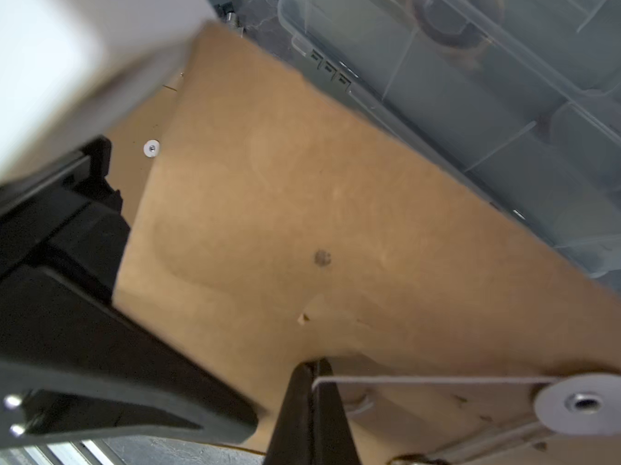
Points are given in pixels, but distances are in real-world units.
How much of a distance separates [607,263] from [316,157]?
34.6 cm

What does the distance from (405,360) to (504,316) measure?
29 mm

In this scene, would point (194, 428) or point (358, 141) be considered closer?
point (358, 141)

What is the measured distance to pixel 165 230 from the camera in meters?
0.073

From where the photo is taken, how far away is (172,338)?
0.288ft

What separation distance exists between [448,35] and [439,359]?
0.242m

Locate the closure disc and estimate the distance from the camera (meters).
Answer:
(590, 402), 0.090 meters

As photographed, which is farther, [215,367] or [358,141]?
[215,367]

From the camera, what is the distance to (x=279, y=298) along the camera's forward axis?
3.18 inches

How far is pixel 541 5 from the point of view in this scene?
0.233 meters

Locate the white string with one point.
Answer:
(424, 380)

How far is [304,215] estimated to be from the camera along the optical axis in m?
0.070

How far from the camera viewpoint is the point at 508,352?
0.088 meters

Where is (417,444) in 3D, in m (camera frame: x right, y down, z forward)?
(0.039, 0.071, 0.115)

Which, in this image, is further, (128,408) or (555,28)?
(555,28)

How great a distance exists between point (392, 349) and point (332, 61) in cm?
31.3

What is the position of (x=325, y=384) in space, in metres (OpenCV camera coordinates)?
(0.004, 0.039, 0.088)

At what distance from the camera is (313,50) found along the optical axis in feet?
1.083

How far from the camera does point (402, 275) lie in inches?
3.15
